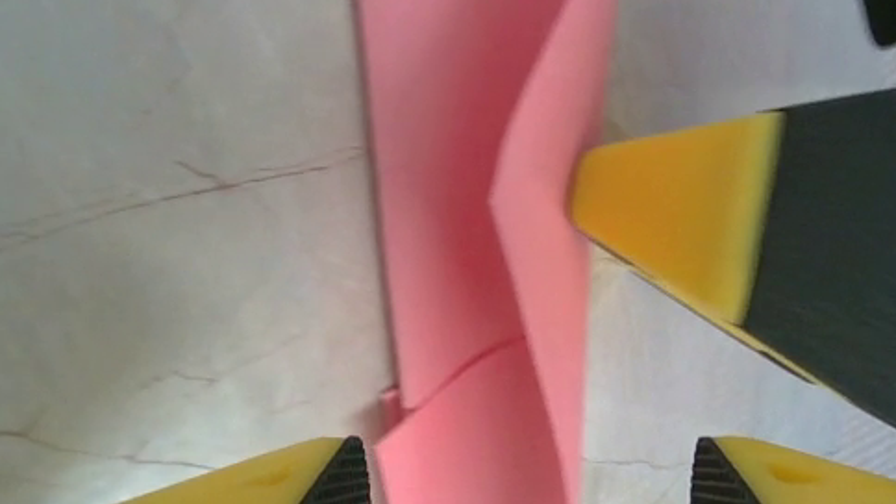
<question>Straight-line distance, gripper fingertips to the paper at (478, 123) (centimeters)?</question>
<answer>Around 7.3 cm</answer>
